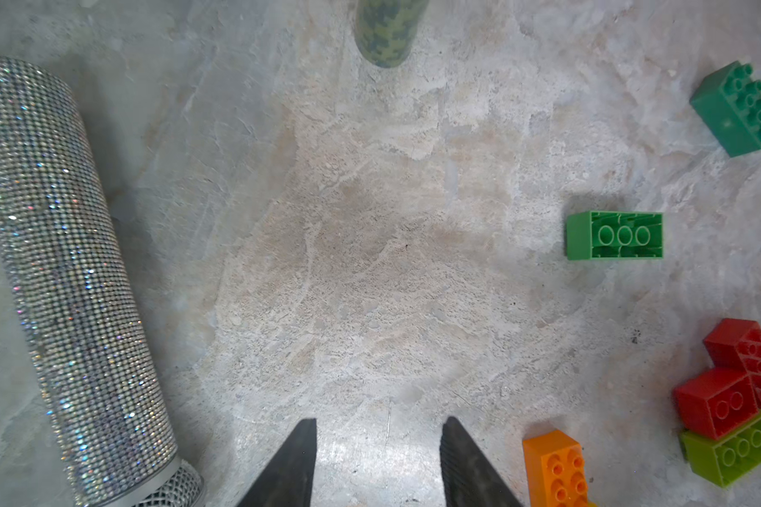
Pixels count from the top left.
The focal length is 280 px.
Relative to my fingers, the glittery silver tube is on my left.
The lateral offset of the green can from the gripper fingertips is 0.4 centimetres right.
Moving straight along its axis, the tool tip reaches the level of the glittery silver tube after 4.9 centimetres.
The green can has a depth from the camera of 16.0 centimetres.
